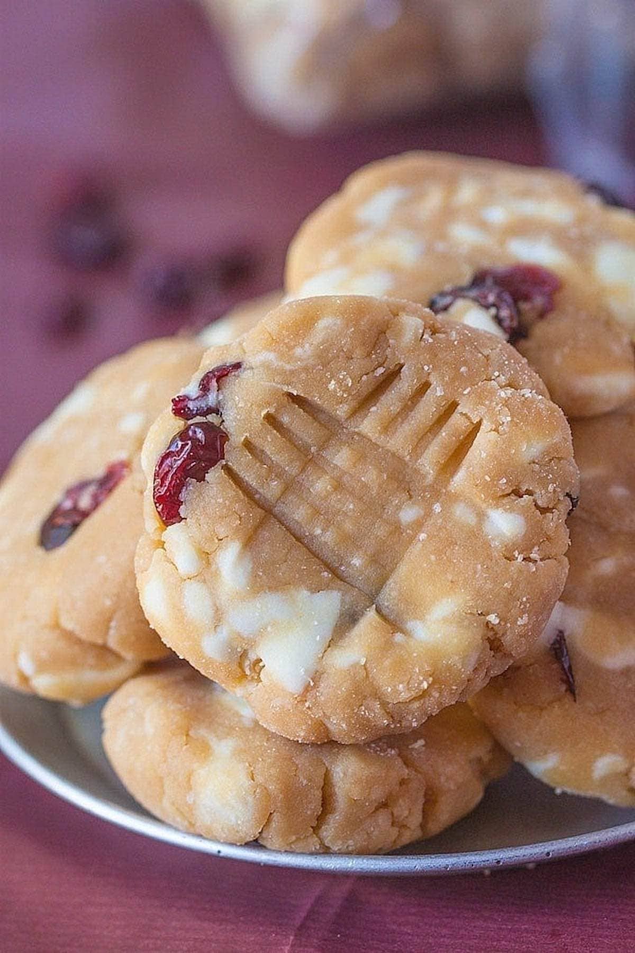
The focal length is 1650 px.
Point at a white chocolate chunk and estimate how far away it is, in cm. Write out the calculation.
Pixel: (289, 632)
Edges: (283, 687), (294, 589)
Span in the image = √((294 − 283)² + (687 − 589)²) = 99 px
True span ≈ 1.4 cm
Depth = focal length × true span / span in the image = 1650 × 1.4 / 99 = 23.3 cm
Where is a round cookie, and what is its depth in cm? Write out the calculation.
Pixel: (357, 514)
Edges: (212, 675), (509, 347)
Span in the image = √((509 − 212)² + (675 − 347)²) = 442 px
True span ≈ 6.2 cm
Depth = focal length × true span / span in the image = 1650 × 6.2 / 442 = 23.1 cm
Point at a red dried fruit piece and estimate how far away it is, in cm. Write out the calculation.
Pixel: (506, 295)
Edges: (431, 298), (557, 290)
Span in the image = √((557 − 431)² + (298 − 290)²) = 126 px
True span ≈ 2.0 cm
Depth = focal length × true span / span in the image = 1650 × 2.0 / 126 = 26.2 cm
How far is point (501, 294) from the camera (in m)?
0.258
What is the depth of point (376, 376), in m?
0.234
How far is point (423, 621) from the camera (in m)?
0.226
